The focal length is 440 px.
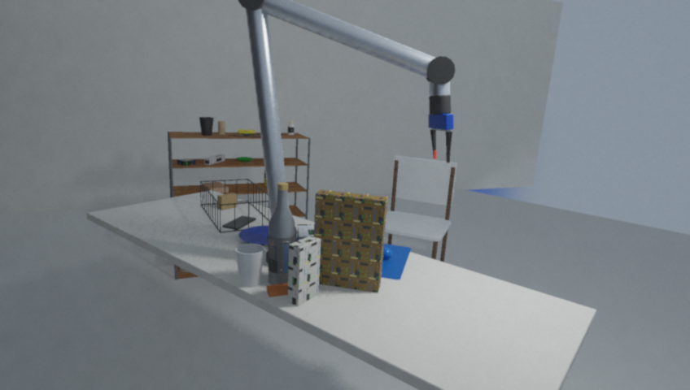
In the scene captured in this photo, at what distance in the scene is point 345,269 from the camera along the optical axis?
4.214ft

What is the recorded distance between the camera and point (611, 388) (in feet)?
6.712

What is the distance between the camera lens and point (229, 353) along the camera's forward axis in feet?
7.025

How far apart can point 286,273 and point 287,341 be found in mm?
1125

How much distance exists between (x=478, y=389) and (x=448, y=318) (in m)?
0.276

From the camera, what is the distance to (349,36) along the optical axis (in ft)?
4.104

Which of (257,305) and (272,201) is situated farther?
(272,201)

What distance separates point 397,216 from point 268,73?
1.830 metres

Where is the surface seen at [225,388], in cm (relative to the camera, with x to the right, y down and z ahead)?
(-51.6, 84.0, 190.0)

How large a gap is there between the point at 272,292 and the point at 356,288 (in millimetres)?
248

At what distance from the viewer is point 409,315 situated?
1164mm

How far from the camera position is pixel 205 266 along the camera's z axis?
139.5 centimetres

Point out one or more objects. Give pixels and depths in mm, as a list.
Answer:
- cup [250,264]: 1243 mm
- box [303,270]: 1169 mm
- block [277,290]: 1223 mm
- bottle [280,238]: 1250 mm

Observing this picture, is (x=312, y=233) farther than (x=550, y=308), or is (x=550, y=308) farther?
(x=312, y=233)

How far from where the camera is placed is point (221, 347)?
2189 mm

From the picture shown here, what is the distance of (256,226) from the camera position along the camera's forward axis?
1.748 metres

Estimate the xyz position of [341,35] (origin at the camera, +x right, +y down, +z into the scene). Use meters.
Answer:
(-0.010, -0.456, 1.252)
